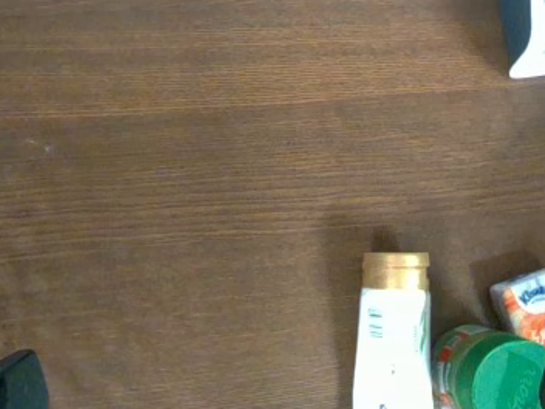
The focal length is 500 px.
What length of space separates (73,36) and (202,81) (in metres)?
0.110

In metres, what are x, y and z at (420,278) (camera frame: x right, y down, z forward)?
(0.105, 0.052, 0.352)

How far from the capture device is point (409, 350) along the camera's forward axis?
34.4cm

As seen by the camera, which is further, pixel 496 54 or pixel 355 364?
pixel 496 54

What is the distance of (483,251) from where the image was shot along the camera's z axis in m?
0.397

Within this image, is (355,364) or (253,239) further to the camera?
(253,239)

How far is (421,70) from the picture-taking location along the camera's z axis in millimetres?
415

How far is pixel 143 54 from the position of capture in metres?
0.411

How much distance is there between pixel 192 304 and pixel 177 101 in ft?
0.527

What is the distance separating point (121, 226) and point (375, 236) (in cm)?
19.8

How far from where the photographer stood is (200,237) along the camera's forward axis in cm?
39.4

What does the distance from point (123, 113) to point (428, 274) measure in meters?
0.274

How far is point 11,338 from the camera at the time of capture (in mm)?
383

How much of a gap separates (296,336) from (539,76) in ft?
0.983

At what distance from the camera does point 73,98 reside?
0.406m

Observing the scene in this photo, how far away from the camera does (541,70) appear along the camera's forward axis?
40.4 centimetres

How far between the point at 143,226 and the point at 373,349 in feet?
0.642

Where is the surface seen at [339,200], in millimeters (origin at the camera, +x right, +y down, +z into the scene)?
(54, -3, 400)

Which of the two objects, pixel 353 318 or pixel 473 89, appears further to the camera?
pixel 473 89

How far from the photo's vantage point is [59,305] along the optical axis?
386 millimetres

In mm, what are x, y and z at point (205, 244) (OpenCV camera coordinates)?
(-52, 30, 394)
